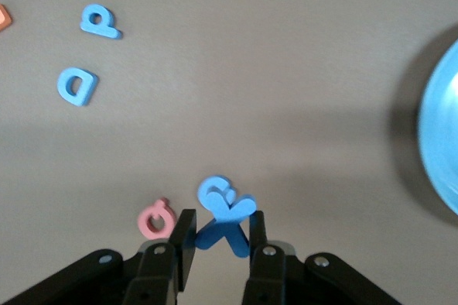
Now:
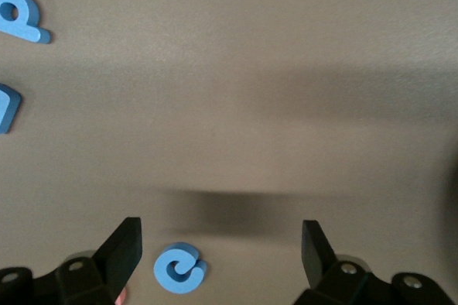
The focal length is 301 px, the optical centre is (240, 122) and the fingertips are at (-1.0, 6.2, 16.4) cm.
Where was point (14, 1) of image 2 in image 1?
[99, 12]
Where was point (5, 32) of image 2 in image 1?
[92, 32]
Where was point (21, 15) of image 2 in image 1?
[103, 20]
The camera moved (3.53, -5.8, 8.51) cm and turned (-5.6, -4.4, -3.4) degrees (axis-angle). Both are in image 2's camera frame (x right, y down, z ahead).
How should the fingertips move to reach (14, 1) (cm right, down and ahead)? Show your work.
Match in image 1: (99, 12)
Lens distortion: small
Without the rotation = (99, 12) rotated by (5.6, 4.4, 3.4) degrees = (129, -26)
Disparity in x = 129 - 14 = 115 px
Pixels from centre = 129 - 240 = -111 px
Depth = (focal length * move right - pixels from centre * move ahead) / disparity = (301 * 3.53 - (-111) * 8.51) / 115 = (1062.53 - (-944.61)) / 115 = 2007.14 / 115 = 17.5 cm
Right of the camera = (x - centre x) * depth / focal length = (14 - 240) * 17.5 / 301 = -13.1 cm
Down from the camera = (y - centre y) * depth / focal length = (1 - 122) * 17.5 / 301 = -7.0 cm
From the fingertips = (right, down, depth) - fingertips = (-13.1, -7.0, 17.5) - (-1.0, 6.2, 16.4) = (-12.1, -13.2, 1.1) cm
Between the fingers? no
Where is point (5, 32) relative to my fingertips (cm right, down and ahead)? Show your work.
Match in image 1: (92, 32)
Lens distortion: small
Without the rotation = (92, 32) rotated by (5.6, 4.4, 3.4) degrees = (121, -6)
Disparity in x = 121 - 5 = 116 px
Pixels from centre = 121 - 240 = -119 px
Depth = (focal length * move right - pixels from centre * move ahead) / disparity = (301 * 3.53 - (-119) * 8.51) / 116 = (1062.53 - (-1012.69)) / 116 = 2075.22 / 116 = 17.9 cm
Right of the camera ~ -14.2 cm
Down from the camera ~ -5.4 cm
From the fingertips = (right, down, depth) - fingertips = (-14.2, -5.4, 17.9) - (-1.0, 6.2, 16.4) = (-13.2, -11.6, 1.5) cm
Between the fingers? no
